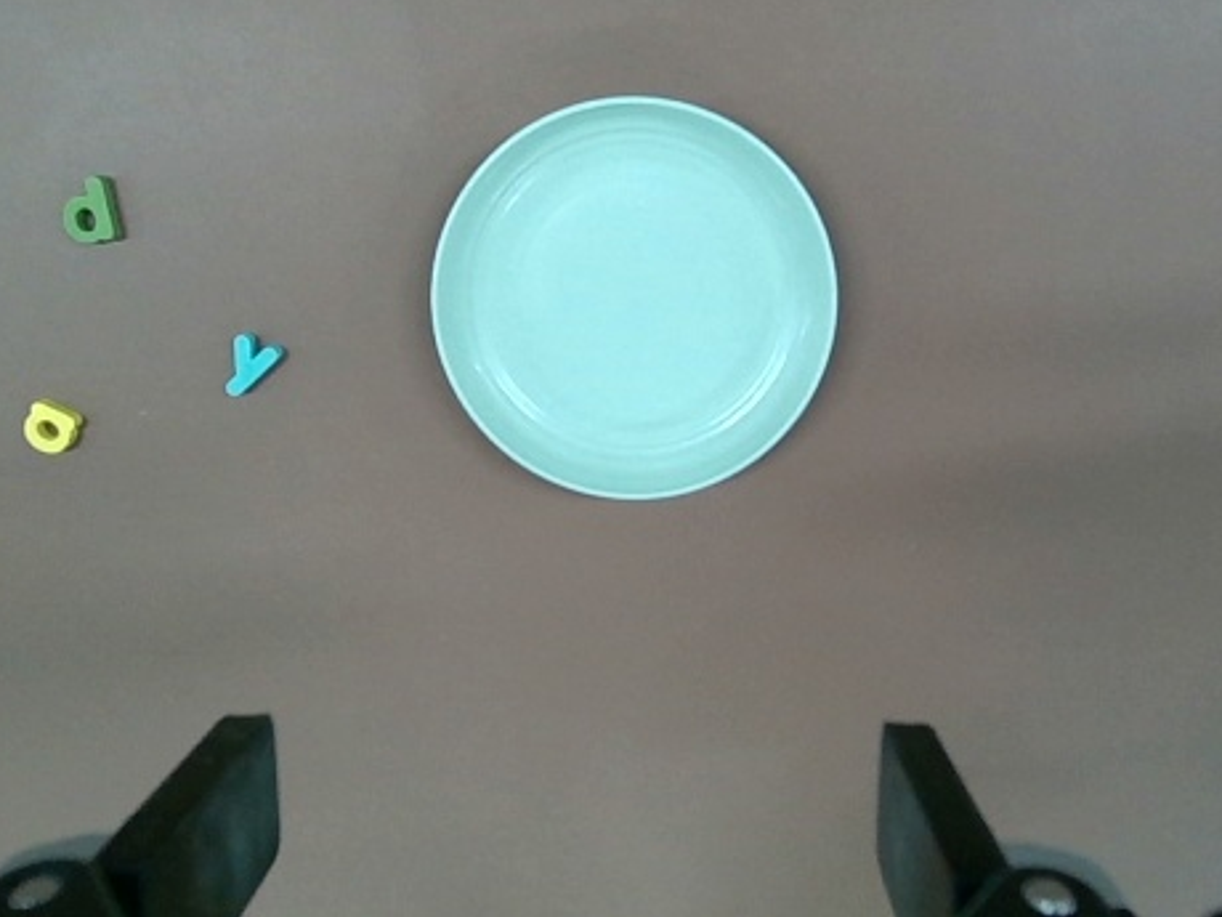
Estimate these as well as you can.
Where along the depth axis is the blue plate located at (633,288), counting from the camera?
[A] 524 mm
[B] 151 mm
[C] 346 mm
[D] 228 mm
[A] 524 mm
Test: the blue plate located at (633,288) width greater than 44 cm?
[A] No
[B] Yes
[A] No
